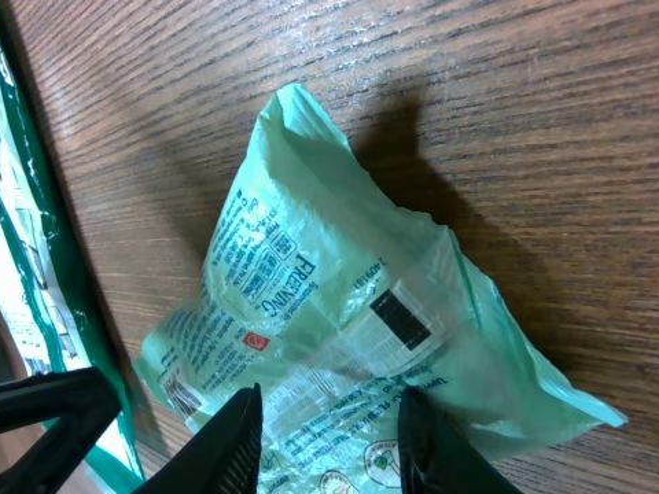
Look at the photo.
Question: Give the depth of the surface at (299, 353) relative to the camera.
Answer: 0.095 m.

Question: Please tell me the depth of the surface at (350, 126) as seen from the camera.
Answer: 0.096 m.

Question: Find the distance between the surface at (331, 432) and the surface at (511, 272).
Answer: 0.054 m.

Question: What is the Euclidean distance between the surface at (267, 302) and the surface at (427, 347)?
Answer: 0.034 m.

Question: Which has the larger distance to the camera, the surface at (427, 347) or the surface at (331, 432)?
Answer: The surface at (331, 432).

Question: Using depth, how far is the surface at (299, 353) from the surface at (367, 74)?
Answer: 0.059 m.

